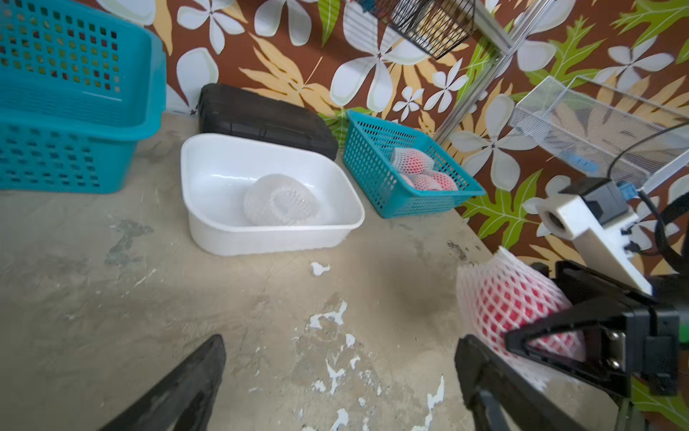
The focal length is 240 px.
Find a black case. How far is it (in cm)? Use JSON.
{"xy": [235, 112], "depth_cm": 38.6}
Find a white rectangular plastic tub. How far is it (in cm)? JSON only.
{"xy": [226, 162], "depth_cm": 35.9}
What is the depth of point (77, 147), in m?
0.21
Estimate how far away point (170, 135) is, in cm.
38.5
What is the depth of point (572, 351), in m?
0.19
